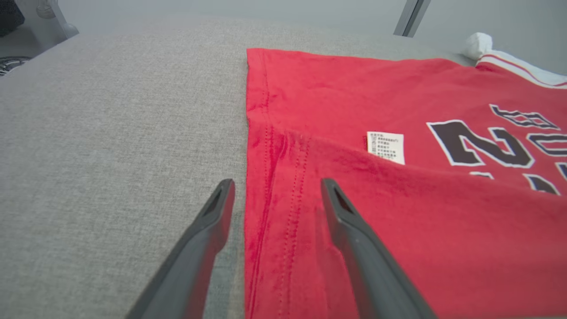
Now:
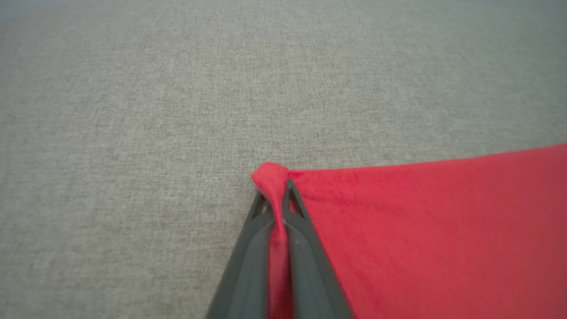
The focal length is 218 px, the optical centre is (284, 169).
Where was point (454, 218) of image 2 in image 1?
[342, 71]
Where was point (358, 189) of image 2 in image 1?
[302, 62]
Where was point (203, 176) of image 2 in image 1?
[238, 53]
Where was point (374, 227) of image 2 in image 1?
[306, 69]
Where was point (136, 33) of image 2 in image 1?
[211, 22]
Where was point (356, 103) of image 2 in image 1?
[311, 46]
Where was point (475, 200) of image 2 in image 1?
[355, 69]
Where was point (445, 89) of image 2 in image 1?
[359, 47]
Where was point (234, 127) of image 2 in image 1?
[253, 45]
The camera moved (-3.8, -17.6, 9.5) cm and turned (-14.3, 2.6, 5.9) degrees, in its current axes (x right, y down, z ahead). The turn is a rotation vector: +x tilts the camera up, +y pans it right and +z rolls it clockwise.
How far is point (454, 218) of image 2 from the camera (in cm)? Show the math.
Match in image 1: (342, 71)
Lens distortion: small
With the camera's turn undone = (342, 71) rotated by (14.3, -2.6, -5.9) degrees = (325, -9)
Parallax in y = -9 - 218 = -227 px
Pixels from centre = -9 - 169 = -178 px
Depth = (focal length × move down - pixels from centre × move ahead) / parallax = (218 × (-17.6) - (-178) × 9.5) / (-227) = (-3836.8 - (-1691)) / (-227) = -2145.8 / (-227) = 9.5 cm
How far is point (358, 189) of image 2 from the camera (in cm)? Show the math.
Match in image 1: (302, 62)
Lens distortion: small
With the camera's turn undone = (302, 62) rotated by (14.3, -2.6, -5.9) degrees = (278, -18)
Parallax in y = -18 - 189 = -207 px
Pixels from centre = -18 - 169 = -187 px
Depth = (focal length × move down - pixels from centre × move ahead) / parallax = (218 × (-17.6) - (-187) × 9.5) / (-207) = (-3836.8 - (-1776.5)) / (-207) = -2060.3 / (-207) = 10.0 cm
